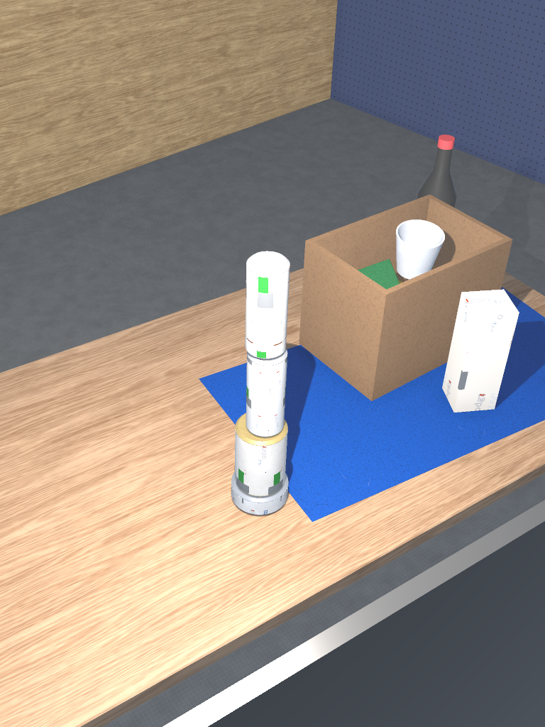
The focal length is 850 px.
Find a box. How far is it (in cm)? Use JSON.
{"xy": [479, 349], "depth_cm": 136.5}
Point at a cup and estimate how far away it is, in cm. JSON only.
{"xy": [420, 238], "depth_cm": 151.9}
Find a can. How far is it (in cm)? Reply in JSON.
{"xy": [259, 460], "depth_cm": 118.5}
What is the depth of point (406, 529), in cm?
124.1
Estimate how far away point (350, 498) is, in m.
1.285
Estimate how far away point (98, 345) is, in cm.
156.3
